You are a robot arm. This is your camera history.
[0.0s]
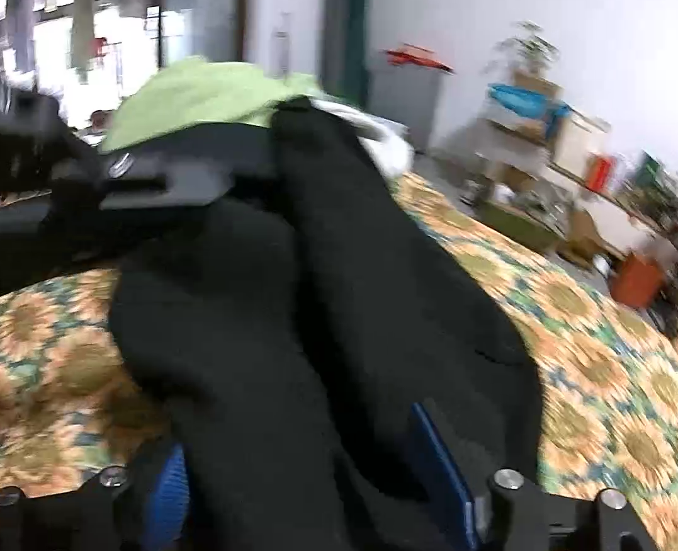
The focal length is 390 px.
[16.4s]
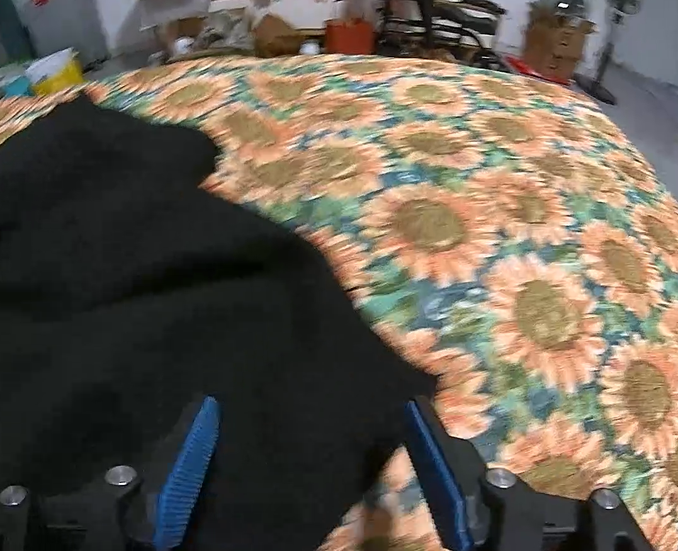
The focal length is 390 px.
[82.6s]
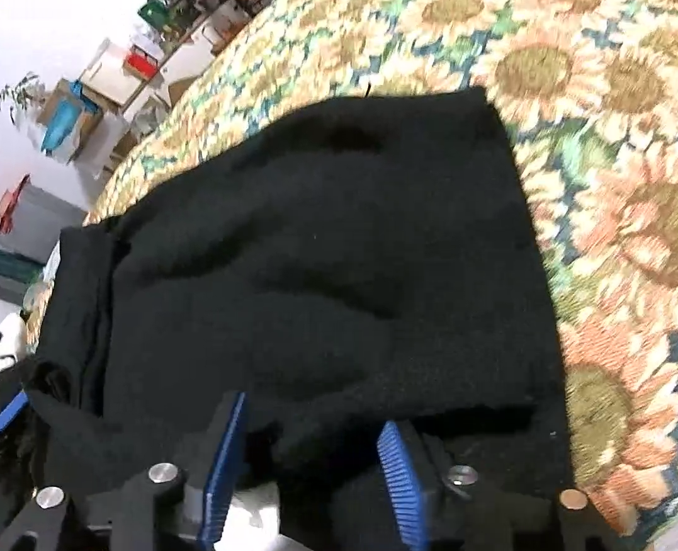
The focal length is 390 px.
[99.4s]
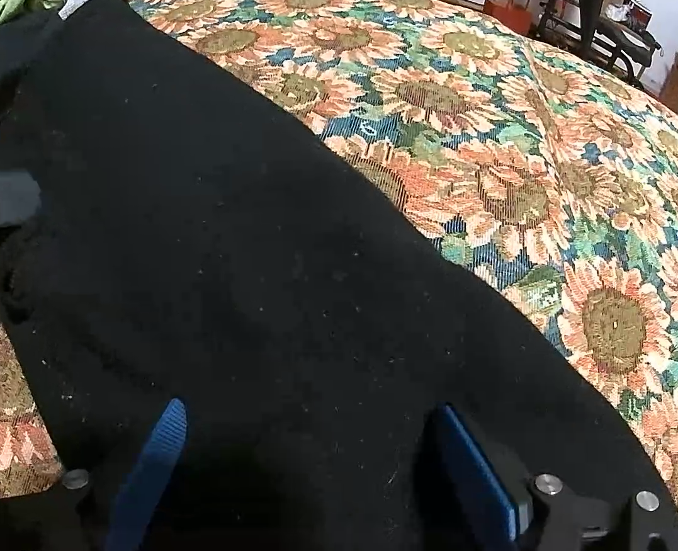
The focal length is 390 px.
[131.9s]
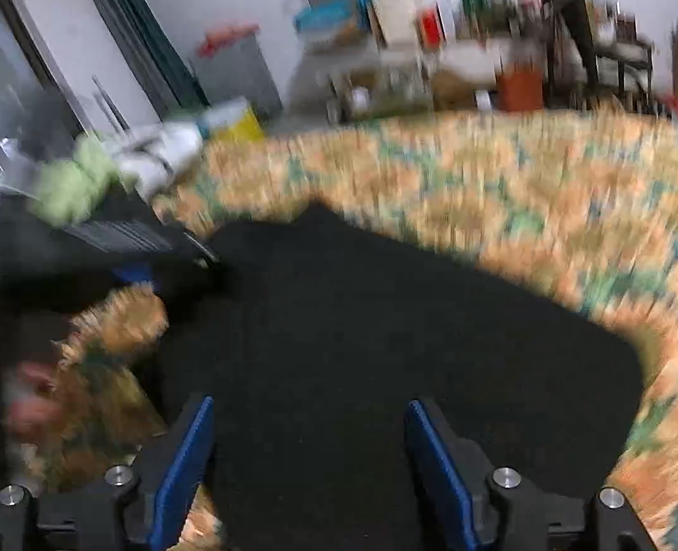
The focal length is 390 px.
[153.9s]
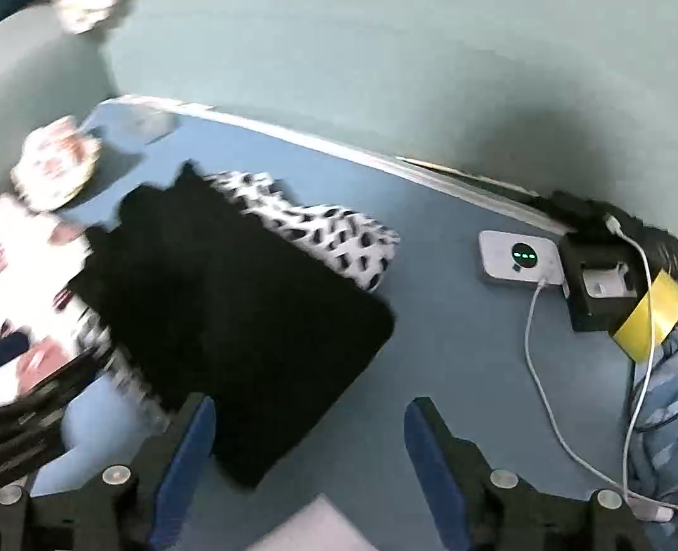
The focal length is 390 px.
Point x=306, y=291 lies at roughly thirty-two centimetres from the camera.
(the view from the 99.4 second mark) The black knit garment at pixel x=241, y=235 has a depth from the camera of eleven centimetres.
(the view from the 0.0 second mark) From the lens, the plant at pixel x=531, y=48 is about one hundred seventy-six centimetres away.
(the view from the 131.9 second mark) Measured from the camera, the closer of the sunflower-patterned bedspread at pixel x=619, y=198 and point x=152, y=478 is point x=152, y=478.
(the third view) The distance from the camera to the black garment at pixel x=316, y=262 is sixteen centimetres.
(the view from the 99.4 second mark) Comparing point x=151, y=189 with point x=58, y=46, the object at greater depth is point x=58, y=46.
